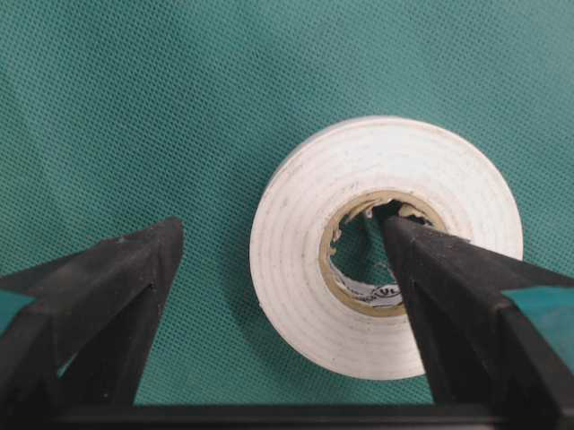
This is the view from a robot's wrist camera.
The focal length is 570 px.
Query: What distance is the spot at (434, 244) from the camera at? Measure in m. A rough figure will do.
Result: around 0.13 m
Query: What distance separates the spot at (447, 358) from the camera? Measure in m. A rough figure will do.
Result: around 0.13 m
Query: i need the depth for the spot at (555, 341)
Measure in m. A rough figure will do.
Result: around 0.09 m
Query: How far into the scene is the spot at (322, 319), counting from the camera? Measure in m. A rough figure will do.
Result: around 0.16 m
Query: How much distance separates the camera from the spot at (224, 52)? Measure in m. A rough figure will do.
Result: around 0.17 m
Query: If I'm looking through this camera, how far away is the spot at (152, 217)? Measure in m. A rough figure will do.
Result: around 0.18 m
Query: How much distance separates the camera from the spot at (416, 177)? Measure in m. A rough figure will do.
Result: around 0.15 m
